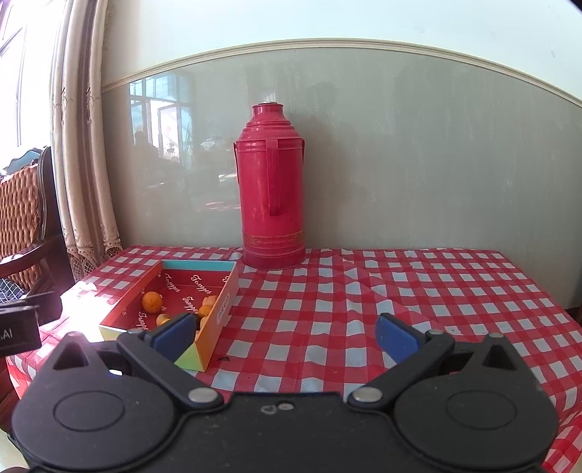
Next: pixel 203,178 or pixel 59,329, which is closer to the camera? Answer: pixel 59,329
between pixel 450,181 and pixel 472,415 which is further from camera Answer: pixel 450,181
Need to know the nearer one: pixel 154,368 or pixel 435,327. Answer: pixel 154,368
how far between pixel 450,181 and pixel 203,178
(in mm) Roughly is fine. Answer: 659
What's the 3D distance pixel 259,181 to pixel 472,415 (mm)? Roughly is fine. Answer: 545
